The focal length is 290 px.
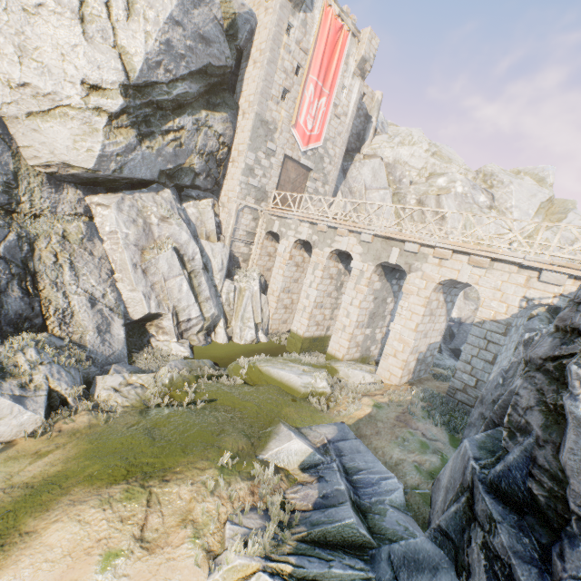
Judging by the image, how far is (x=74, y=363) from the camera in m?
10.1

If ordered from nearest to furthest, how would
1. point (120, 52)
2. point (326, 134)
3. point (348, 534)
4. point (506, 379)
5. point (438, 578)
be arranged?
1. point (438, 578)
2. point (348, 534)
3. point (506, 379)
4. point (120, 52)
5. point (326, 134)

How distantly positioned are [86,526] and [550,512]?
7.43 m

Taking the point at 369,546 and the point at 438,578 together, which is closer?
the point at 438,578

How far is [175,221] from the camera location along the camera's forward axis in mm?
15562

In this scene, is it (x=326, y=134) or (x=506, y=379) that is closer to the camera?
(x=506, y=379)

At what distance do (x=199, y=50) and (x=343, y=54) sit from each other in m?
11.2

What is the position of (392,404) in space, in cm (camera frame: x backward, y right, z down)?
(-1116, 392, 438)

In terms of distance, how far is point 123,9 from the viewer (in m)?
12.5

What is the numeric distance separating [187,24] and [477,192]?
2749cm

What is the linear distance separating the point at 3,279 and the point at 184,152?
10571 millimetres

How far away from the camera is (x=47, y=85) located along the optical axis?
1176cm

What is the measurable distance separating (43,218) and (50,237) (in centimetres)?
81

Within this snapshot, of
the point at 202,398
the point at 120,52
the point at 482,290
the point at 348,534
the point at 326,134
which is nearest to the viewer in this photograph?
the point at 348,534

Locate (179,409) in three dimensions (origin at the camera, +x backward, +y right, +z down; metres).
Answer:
(-9.23, -3.53, 3.79)

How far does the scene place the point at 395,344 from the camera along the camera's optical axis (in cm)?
1338

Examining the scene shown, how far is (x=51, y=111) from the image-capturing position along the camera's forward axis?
1210 centimetres

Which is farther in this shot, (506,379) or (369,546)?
(506,379)

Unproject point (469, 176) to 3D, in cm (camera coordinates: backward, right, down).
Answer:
(-3105, 1916, -1218)

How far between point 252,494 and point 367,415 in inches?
210

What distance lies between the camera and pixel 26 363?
875 centimetres

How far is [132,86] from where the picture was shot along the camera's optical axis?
42.6 ft

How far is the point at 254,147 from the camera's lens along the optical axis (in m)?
18.6
